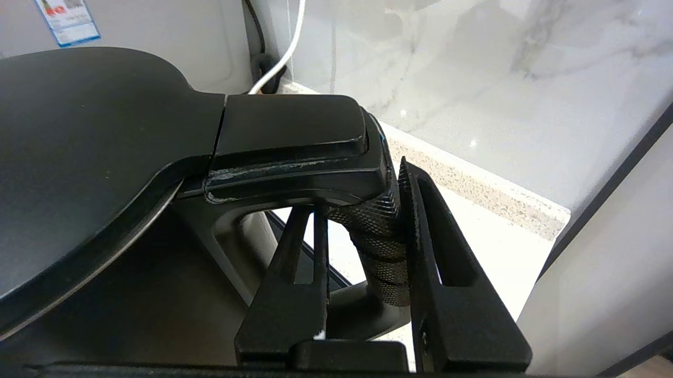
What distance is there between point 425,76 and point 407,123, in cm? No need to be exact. Approx. 8cm
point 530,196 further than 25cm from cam Yep
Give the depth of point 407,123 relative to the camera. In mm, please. Approx. 495mm
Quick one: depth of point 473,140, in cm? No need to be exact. Approx. 44cm
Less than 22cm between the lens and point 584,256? Nope
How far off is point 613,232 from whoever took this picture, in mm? Approx. 383mm
